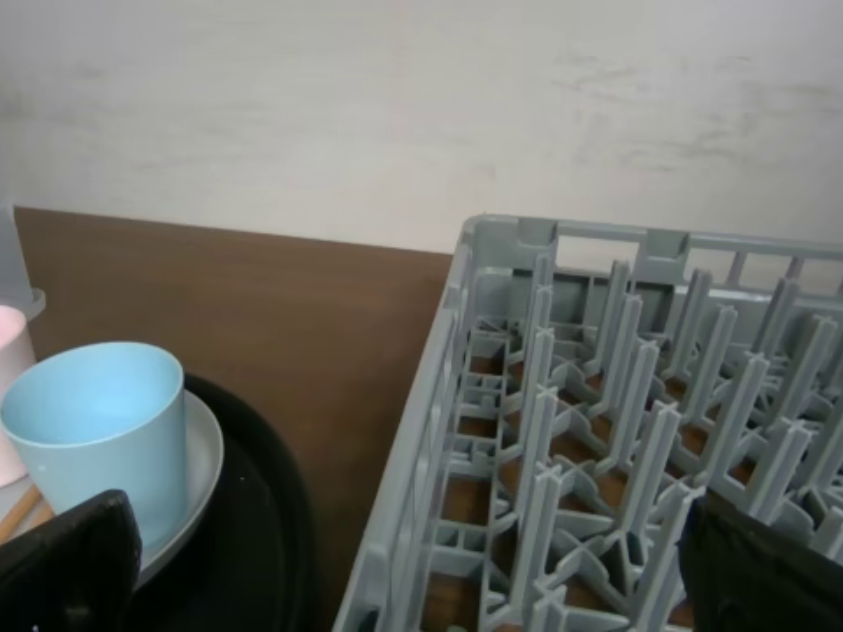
From the spot where the gripper fingertips meet, where is the blue cup? I want three numbers in cm, along the camera axes x right, y down, z forward. Answer: [-16.0, 1.2, 19.4]
